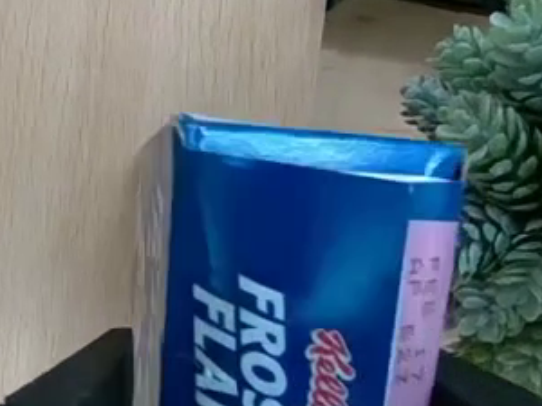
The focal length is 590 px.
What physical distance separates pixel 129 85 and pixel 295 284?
0.135m

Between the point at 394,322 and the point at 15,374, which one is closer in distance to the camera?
the point at 394,322

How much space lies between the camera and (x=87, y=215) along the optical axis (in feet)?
0.608

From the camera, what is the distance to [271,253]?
70mm

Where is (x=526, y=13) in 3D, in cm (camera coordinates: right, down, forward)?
(6.0, -4.5, 15.2)

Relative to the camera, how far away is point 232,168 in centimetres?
6.9

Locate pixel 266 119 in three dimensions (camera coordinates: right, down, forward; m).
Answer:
(-0.002, -0.027, 0.198)

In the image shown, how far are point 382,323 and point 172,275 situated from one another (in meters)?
0.026

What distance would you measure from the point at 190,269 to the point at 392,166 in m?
0.027

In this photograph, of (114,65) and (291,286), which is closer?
(291,286)

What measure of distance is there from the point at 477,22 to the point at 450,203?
0.676 ft

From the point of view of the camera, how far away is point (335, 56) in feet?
0.805

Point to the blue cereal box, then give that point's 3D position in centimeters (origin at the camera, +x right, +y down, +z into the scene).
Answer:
(293,349), at (0.3, 1.8, 7.0)

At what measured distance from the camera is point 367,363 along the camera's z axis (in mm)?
71

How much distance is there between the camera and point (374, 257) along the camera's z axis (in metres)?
0.070

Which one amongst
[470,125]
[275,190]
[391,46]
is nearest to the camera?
[275,190]

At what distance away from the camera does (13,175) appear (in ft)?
0.589

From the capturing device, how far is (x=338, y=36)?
245 mm
